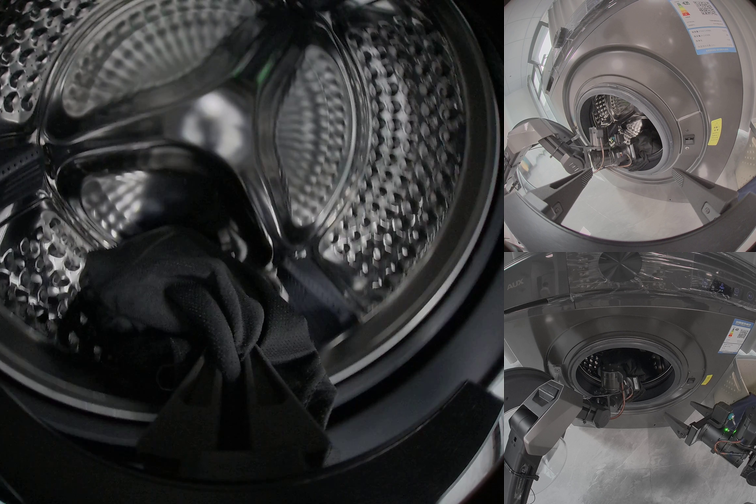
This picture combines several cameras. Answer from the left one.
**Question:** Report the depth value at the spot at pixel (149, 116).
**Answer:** Roughly 5.2 in

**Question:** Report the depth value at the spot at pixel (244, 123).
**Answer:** Roughly 6.4 in

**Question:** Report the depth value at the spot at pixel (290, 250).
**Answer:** Roughly 11.3 in

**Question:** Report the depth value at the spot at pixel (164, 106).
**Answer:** Roughly 5.1 in

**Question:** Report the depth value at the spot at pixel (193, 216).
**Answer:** Roughly 8.8 in

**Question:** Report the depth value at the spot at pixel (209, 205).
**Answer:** Roughly 8.7 in

